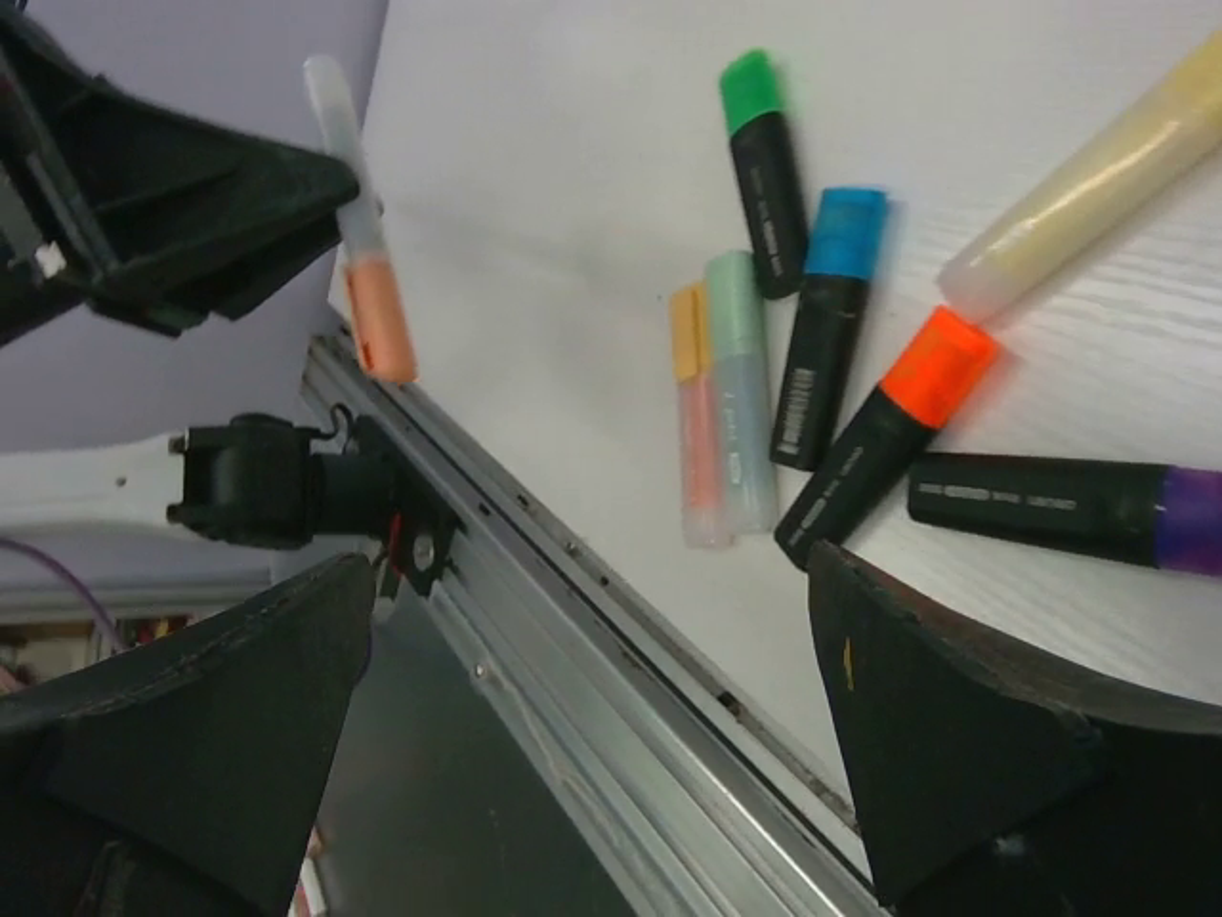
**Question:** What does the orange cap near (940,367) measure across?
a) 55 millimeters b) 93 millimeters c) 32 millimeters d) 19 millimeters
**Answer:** c)

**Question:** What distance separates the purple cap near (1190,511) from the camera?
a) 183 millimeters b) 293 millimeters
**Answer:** a)

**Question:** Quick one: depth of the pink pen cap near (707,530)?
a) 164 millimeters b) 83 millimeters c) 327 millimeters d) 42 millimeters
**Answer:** c)

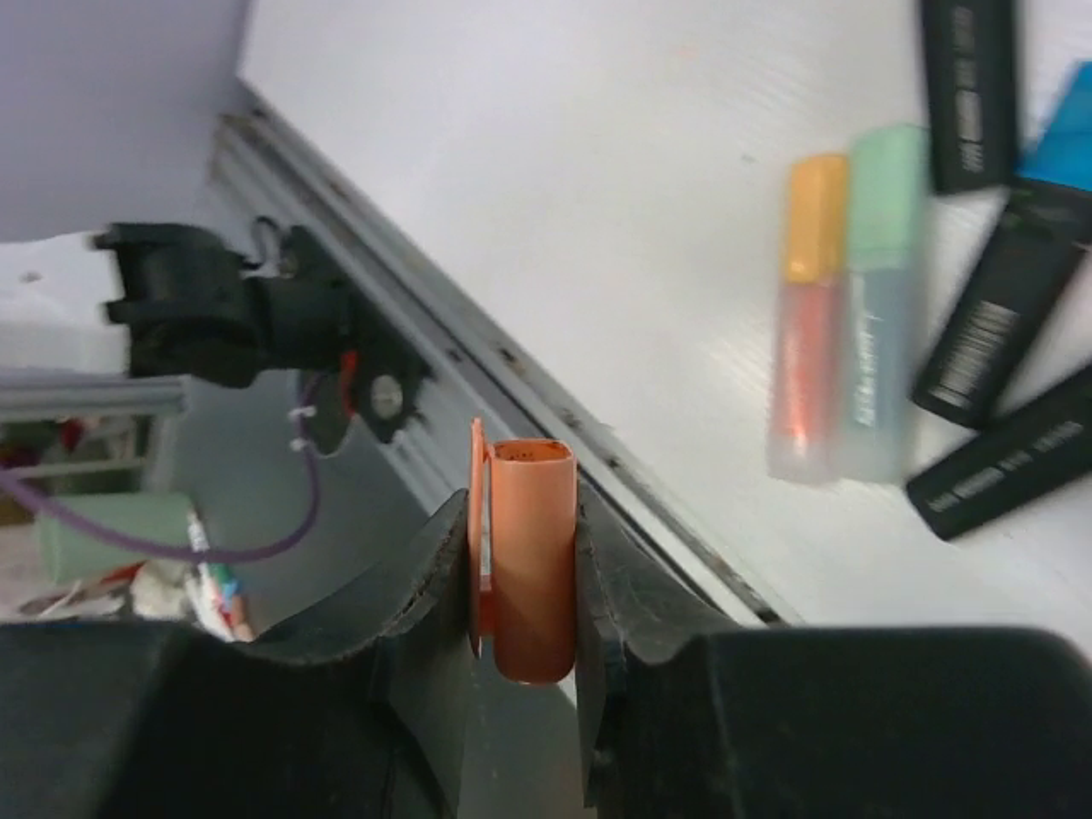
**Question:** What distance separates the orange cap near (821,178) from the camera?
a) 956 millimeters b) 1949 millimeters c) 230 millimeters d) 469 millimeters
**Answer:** c)

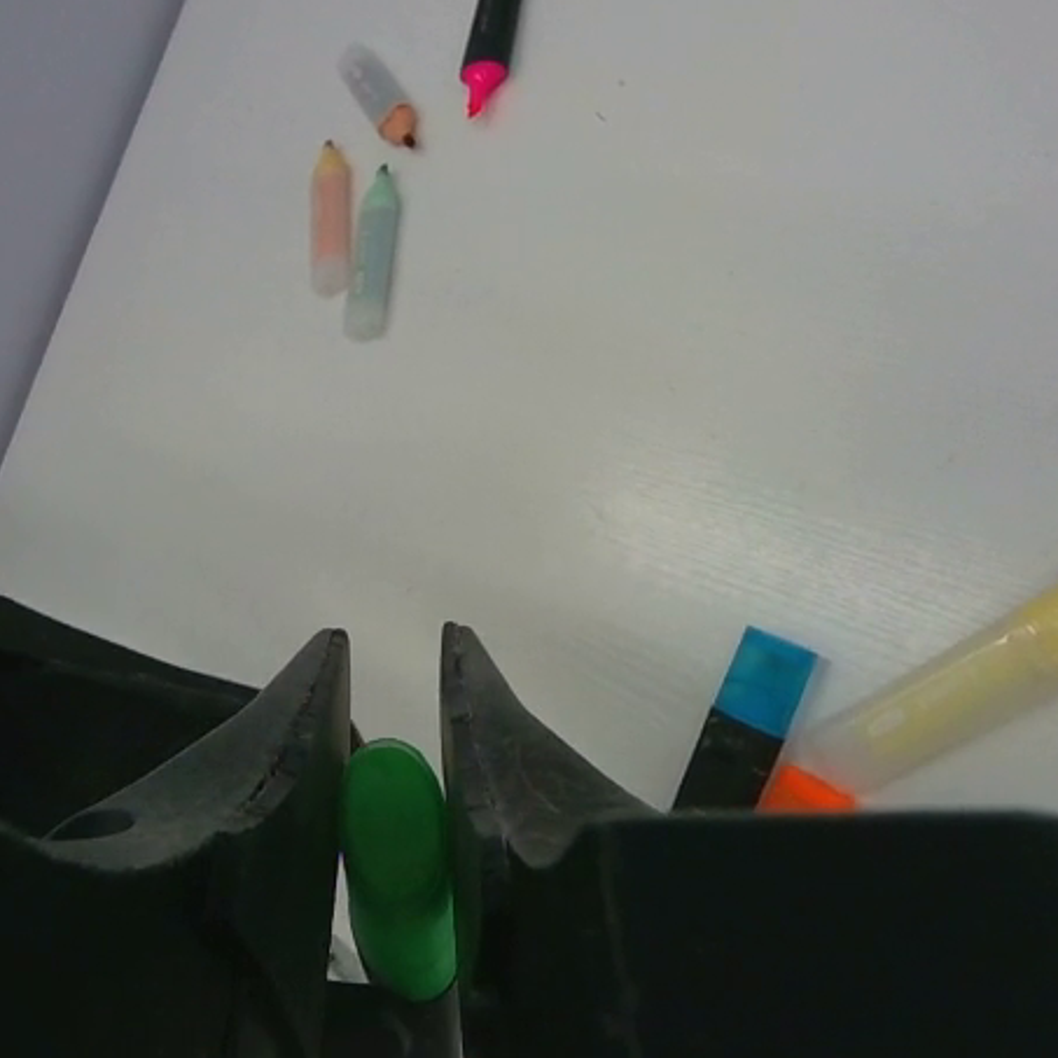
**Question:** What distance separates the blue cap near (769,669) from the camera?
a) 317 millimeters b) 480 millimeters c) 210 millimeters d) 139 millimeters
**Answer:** a)

